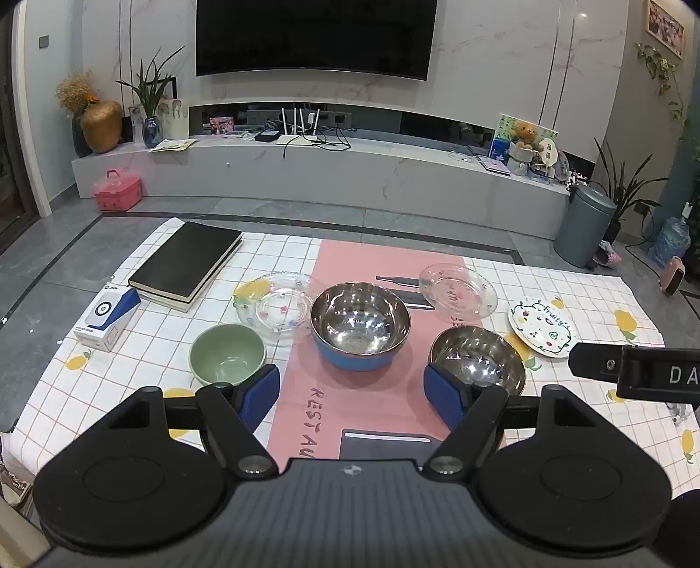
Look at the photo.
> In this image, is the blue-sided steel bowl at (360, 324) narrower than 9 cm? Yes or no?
No.
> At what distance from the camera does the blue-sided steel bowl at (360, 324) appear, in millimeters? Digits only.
443
